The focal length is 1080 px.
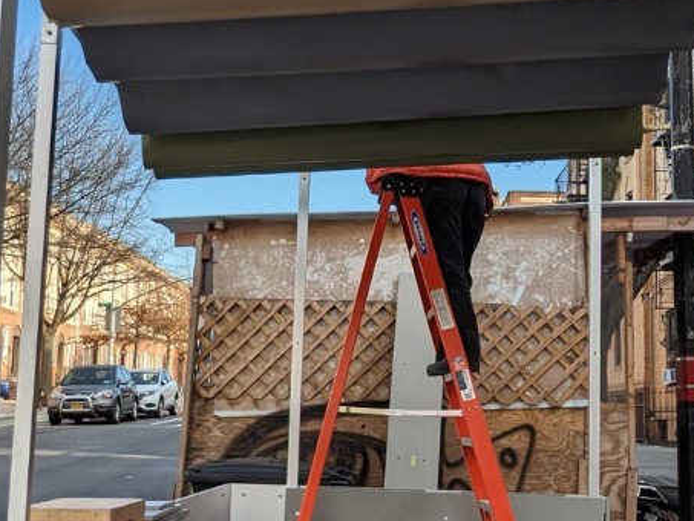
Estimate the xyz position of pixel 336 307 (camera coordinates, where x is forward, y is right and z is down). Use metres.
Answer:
(6.76, -0.07, 0.29)

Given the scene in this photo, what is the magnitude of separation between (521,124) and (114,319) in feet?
149

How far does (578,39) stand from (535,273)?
13.8ft

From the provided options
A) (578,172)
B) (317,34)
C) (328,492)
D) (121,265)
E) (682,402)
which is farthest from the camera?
(121,265)

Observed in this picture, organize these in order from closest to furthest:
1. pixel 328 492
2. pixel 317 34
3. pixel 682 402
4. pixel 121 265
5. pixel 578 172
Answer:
pixel 317 34
pixel 328 492
pixel 682 402
pixel 578 172
pixel 121 265

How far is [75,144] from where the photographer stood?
77.4 feet

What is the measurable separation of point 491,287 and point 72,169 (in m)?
18.5

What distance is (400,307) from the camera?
637 centimetres

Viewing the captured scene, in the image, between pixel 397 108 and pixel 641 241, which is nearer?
pixel 397 108

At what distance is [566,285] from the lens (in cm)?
670

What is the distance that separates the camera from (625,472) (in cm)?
571

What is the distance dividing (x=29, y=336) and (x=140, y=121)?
0.84 metres

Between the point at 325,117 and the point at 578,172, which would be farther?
the point at 578,172

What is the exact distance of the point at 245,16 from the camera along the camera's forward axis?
2.39 m

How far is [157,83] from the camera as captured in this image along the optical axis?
2957mm

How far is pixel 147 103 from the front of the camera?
9.94ft

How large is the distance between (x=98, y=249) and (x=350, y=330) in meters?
23.9

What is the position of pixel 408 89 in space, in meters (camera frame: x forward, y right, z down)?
(3.00, 0.17, -0.47)

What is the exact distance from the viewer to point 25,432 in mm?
2682

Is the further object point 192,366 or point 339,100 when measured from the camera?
point 192,366

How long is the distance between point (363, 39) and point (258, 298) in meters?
4.36

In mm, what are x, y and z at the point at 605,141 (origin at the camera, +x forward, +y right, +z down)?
(3401, 815, -373)

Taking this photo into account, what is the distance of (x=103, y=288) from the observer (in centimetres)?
2980
